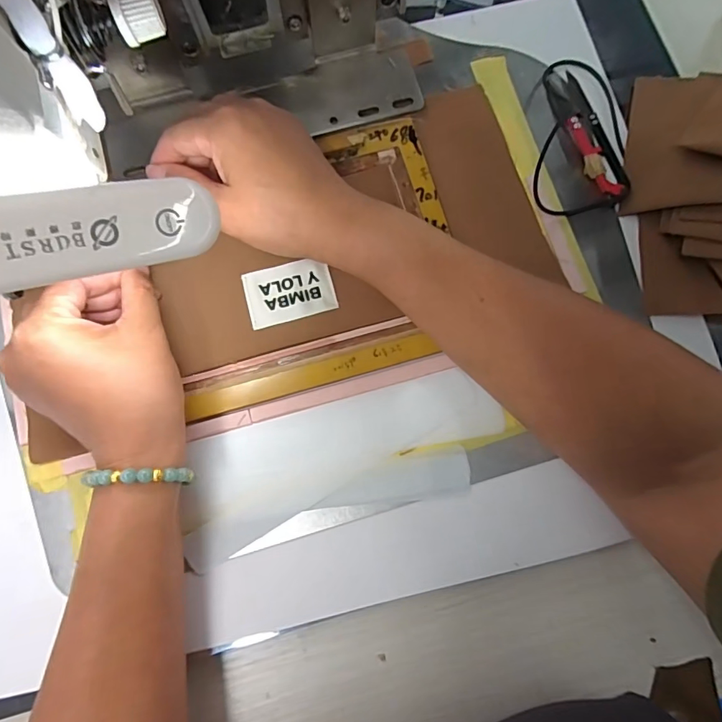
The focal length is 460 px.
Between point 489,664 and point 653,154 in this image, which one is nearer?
point 489,664

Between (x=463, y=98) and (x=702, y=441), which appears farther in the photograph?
(x=463, y=98)

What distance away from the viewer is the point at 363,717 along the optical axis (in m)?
0.273

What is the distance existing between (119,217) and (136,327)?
111mm

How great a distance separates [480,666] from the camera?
27.5 cm

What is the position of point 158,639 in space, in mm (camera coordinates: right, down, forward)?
(-104, 143, 235)

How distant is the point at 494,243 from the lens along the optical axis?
12.32 inches

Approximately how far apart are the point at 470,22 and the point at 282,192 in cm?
23.4

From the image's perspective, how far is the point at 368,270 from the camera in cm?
25.7

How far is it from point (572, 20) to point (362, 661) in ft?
1.571

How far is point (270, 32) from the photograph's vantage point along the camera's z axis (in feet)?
1.010

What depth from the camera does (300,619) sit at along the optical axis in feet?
0.937

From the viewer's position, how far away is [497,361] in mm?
246

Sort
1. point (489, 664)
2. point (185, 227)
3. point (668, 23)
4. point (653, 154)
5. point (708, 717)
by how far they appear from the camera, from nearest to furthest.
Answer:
1. point (185, 227)
2. point (708, 717)
3. point (489, 664)
4. point (653, 154)
5. point (668, 23)

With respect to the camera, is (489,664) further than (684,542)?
Yes

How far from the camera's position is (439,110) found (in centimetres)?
33.5

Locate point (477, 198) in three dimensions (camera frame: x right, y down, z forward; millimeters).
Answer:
(81, -113, 318)

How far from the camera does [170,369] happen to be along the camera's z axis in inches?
10.08

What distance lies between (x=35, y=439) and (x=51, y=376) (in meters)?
0.093

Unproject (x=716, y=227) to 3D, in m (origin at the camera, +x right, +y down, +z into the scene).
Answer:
(0.223, -0.084, 0.286)

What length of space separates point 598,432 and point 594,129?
0.228m

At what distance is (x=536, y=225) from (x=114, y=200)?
10.38 inches

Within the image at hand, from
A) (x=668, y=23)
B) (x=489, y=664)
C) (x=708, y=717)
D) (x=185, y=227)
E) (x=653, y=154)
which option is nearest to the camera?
(x=185, y=227)
